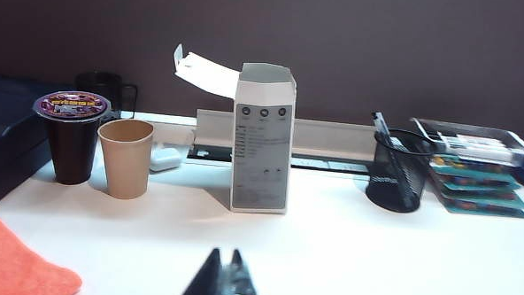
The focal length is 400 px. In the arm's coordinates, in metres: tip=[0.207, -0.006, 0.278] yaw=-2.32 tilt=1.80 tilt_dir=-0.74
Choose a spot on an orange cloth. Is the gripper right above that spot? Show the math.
Orange cloth: pixel (9, 266)
Spot straight below the gripper: below the picture
Error right in the picture ≈ -0.239 m
Error up in the picture ≈ 0.272 m
Picture right, in the arm's axes = (cos(yaw), sin(yaw)) = (cos(-2.32), sin(-2.32)) = (-0.681, -0.732)
Picture up, in the arm's axes = (-sin(yaw), cos(yaw)) = (0.732, -0.681)
Move = error right · picture right + error up · picture up = -0.239 · (-0.681, -0.732) + 0.272 · (0.732, -0.681) = (0.362, -0.010) m
New position = tip + move = (0.207, -0.006) + (0.362, -0.010) = (0.569, -0.016) m
Distance to move = √(0.362² + (-0.010)²) = 0.362 m
Lined up (within 0.02 m)? 0.362 ≥ 0.02, so no
